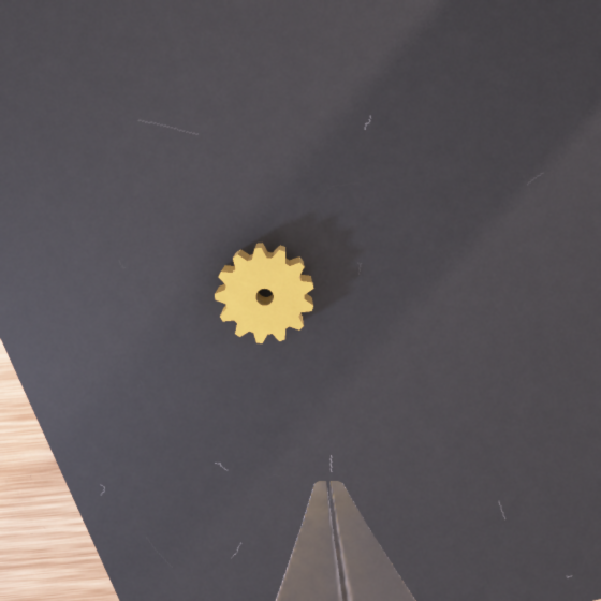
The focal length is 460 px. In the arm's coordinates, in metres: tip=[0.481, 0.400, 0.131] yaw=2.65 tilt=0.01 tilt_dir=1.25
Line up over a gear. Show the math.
Gear: pixel (258, 306)
Spot straight below the gripper: (309, 341)
Offset right in the picture ≈ -0.023 m
Offset up in the picture ≈ 0.022 m
Picture right, in the arm's axes = (cos(yaw), sin(yaw)) = (cos(2.65), sin(2.65)) = (-0.882, 0.472)
Picture up, in the arm's axes = (-sin(yaw), cos(yaw)) = (-0.472, -0.882)
Move = offset right × picture right + offset up × picture up = -0.023 × (-0.882, 0.472) + 0.022 × (-0.472, -0.882) = (0.010, -0.030) m
New position = tip + move = (0.481, 0.400) + (0.010, -0.030) = (0.491, 0.370) m
Length of the move = √(0.010² + (-0.030)²) = 0.032 m
Lined up already (within 0.02 m)? 0.032 ≥ 0.02, so no
